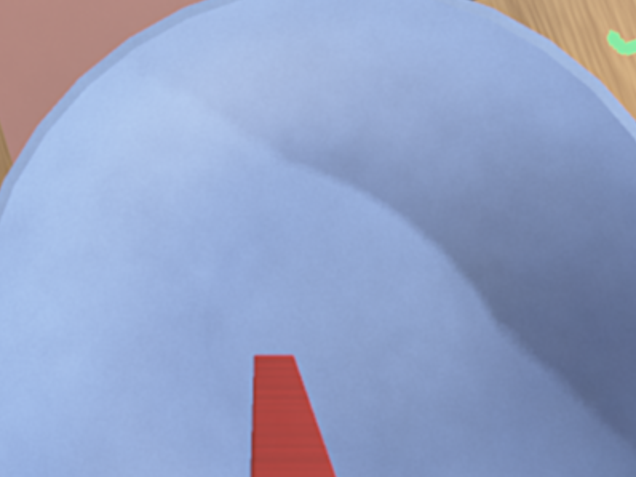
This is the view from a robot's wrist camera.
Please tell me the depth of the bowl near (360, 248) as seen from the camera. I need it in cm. 22.0 cm.
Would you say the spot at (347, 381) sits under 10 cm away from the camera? No.
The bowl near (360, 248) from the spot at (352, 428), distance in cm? 5.3 cm.
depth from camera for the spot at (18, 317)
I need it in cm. 19.1 cm.
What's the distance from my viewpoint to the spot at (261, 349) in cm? 21.9 cm.
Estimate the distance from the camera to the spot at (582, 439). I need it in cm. 20.5 cm.
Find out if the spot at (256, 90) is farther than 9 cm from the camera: Yes.
